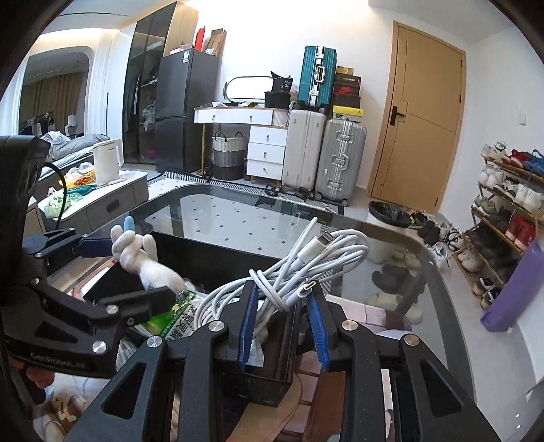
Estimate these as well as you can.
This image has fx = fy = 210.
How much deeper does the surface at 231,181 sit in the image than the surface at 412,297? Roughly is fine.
1.7 meters
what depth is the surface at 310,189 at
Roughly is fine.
1.8 meters
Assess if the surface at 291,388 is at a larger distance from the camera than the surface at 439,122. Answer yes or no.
no
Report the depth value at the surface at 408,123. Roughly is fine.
1.6 meters
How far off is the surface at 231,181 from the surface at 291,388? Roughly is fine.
2.0 meters
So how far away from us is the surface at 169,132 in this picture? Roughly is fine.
1.8 meters
